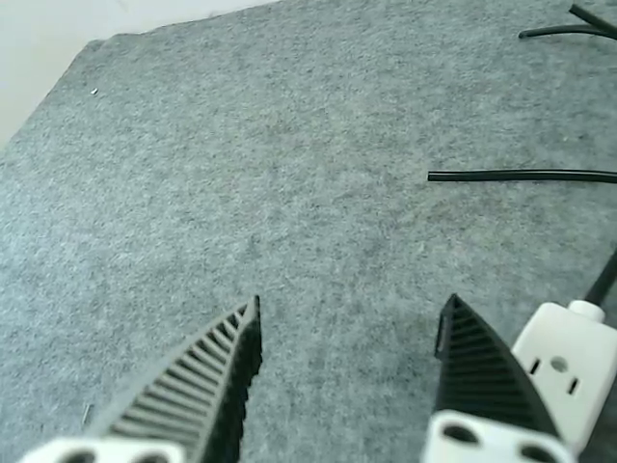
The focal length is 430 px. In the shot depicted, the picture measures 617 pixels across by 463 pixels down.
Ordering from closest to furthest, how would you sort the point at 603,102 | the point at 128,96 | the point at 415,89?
the point at 603,102
the point at 415,89
the point at 128,96

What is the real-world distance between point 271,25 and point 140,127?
14.2 centimetres

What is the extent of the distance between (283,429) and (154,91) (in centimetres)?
30.7

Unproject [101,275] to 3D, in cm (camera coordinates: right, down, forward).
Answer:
(-12.7, 2.7, 27.2)

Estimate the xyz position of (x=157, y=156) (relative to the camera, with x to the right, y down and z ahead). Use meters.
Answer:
(-0.110, -0.056, 0.322)

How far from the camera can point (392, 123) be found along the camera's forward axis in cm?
26.4

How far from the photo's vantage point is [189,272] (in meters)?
0.250

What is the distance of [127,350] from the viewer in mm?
234

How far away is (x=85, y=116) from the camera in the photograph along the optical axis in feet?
1.286

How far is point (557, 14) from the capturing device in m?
0.272

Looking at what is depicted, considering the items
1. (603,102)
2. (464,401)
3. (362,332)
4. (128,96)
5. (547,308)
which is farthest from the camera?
(128,96)

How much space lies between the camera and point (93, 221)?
0.304 metres

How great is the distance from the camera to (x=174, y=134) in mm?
332

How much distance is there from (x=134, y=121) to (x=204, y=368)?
316mm

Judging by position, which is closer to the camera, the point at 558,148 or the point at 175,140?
the point at 558,148

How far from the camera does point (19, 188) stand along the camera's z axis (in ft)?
1.177

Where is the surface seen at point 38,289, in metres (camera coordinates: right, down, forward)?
(-0.174, 0.037, 0.283)

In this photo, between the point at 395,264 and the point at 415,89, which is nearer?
the point at 395,264

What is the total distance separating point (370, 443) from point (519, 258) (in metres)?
0.101

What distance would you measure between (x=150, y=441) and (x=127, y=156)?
29.6 centimetres

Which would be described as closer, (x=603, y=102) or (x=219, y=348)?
(x=219, y=348)

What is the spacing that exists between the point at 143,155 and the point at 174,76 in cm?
9.3

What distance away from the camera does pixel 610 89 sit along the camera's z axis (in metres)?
0.228
